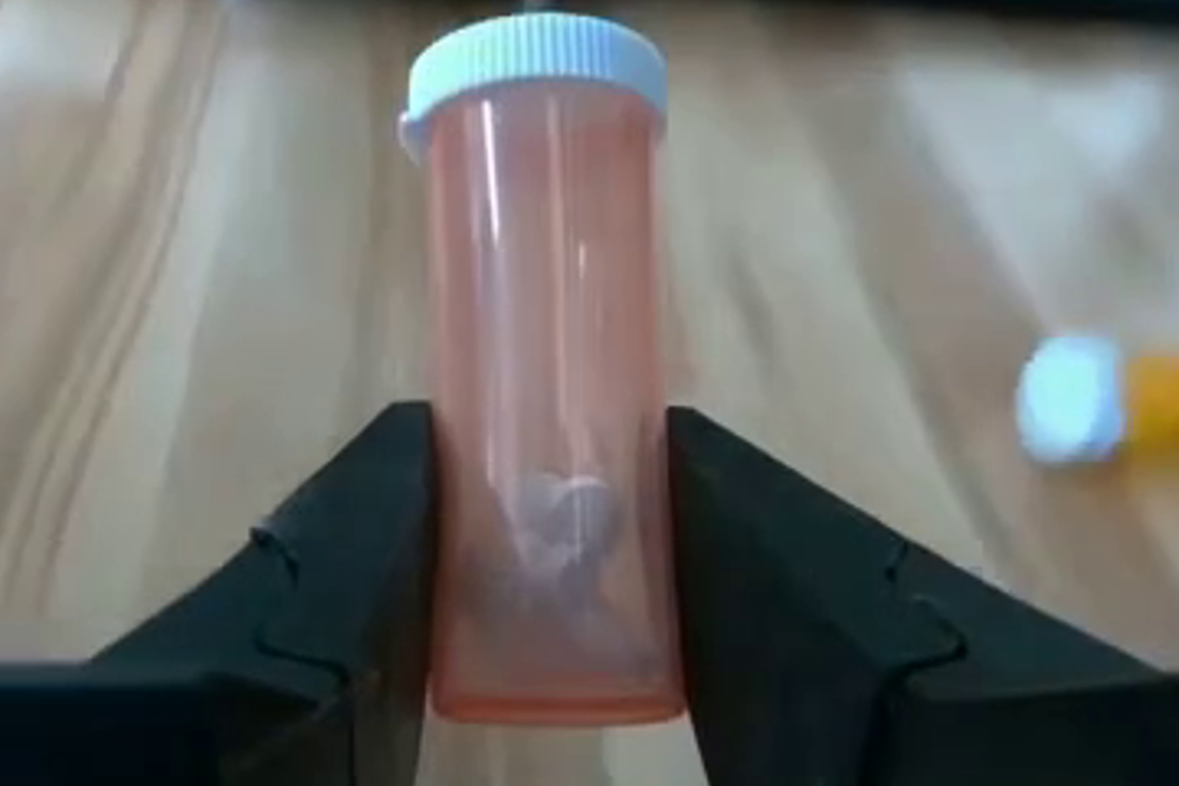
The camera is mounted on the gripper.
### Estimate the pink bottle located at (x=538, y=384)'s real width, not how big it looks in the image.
0.8 inches.

